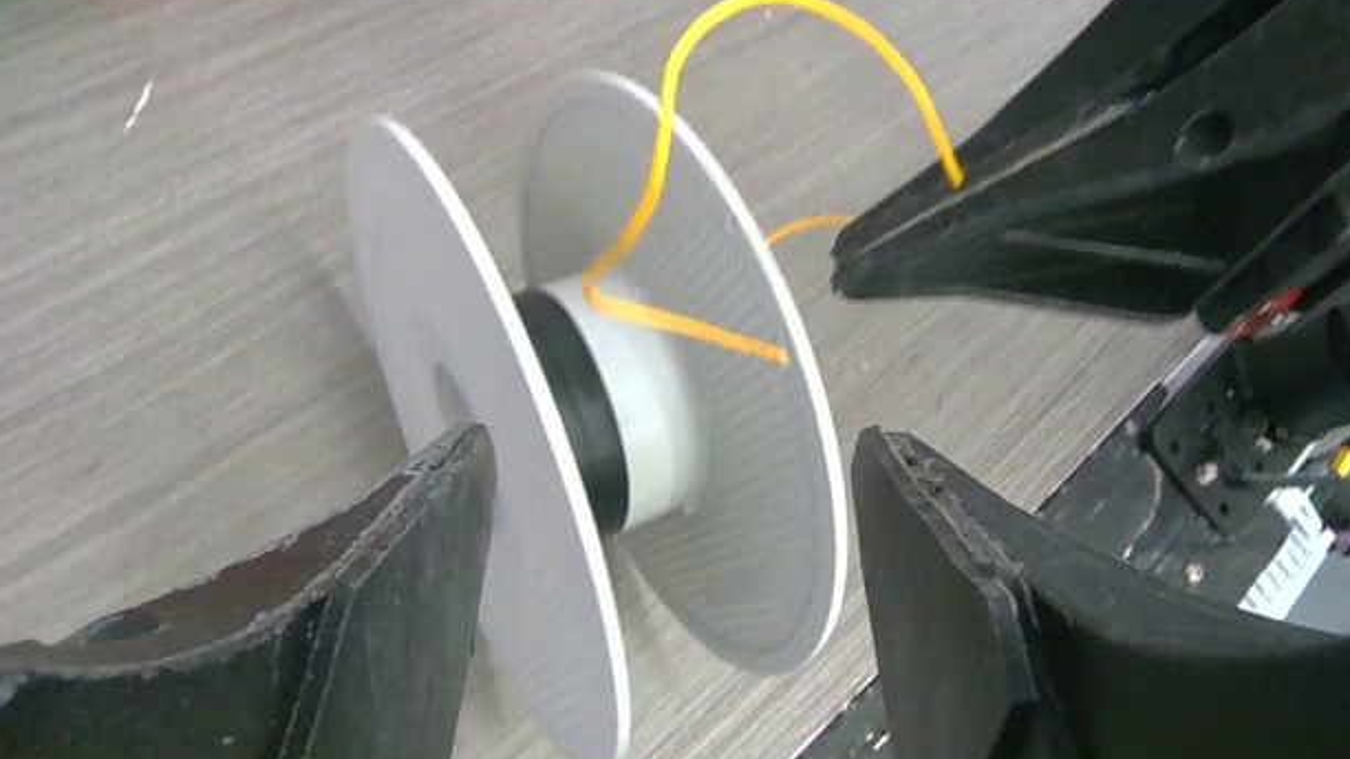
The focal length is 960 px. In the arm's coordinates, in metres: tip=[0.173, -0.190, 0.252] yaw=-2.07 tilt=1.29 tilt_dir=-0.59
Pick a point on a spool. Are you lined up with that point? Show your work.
Spool: at (742, 497)
Spot straight below the gripper: (602, 512)
Offset right in the picture ≈ 0.050 m
Offset up in the picture ≈ 0.018 m
Picture right, in the arm's axes = (cos(yaw), sin(yaw)) = (cos(-2.07), sin(-2.07)) = (-0.479, -0.878)
Picture up, in the arm's axes = (-sin(yaw), cos(yaw)) = (0.878, -0.479)
Move = offset right * picture right + offset up * picture up = 0.050 * (-0.479, -0.878) + 0.018 * (0.878, -0.479) = (-0.008, -0.053) m
Target = tip + move = (0.173, -0.190) + (-0.008, -0.053) = (0.165, -0.243) m
Distance to move = sqrt((-0.008)^2 + (-0.053)^2) = 0.054 m
Lined up (within 0.02 m)? 0.054 >= 0.02, so no
